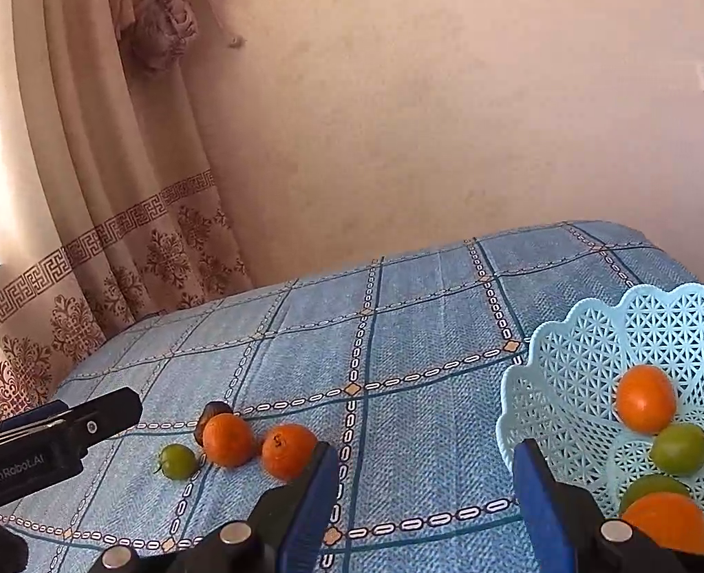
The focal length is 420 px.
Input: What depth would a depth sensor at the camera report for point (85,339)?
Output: 64.6 centimetres, roughly.
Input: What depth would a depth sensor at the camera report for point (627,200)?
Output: 103.8 centimetres, roughly.
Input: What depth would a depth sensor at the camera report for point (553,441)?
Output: 18.4 centimetres, roughly.
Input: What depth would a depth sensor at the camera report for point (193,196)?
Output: 115.0 centimetres, roughly.
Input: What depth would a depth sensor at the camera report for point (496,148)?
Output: 106.0 centimetres, roughly.
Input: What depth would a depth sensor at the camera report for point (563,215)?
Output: 109.6 centimetres, roughly.
